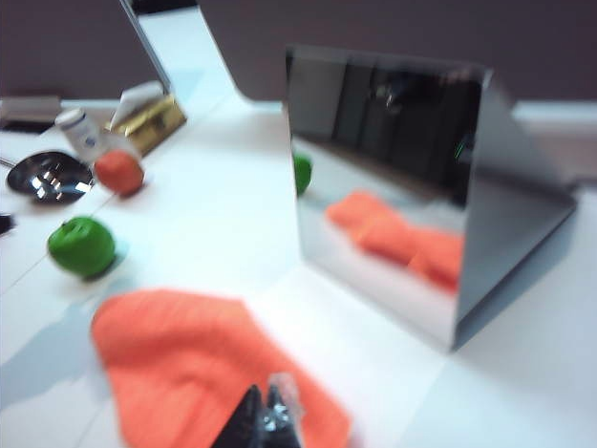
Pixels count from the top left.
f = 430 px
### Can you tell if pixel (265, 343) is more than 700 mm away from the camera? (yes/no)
No.

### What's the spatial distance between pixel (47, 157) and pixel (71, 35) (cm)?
29.0 cm.

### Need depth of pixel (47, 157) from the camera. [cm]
84.6 cm.

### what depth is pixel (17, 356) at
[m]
0.527 m.

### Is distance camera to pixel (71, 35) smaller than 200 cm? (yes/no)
Yes.

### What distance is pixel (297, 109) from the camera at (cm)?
37.7 cm.

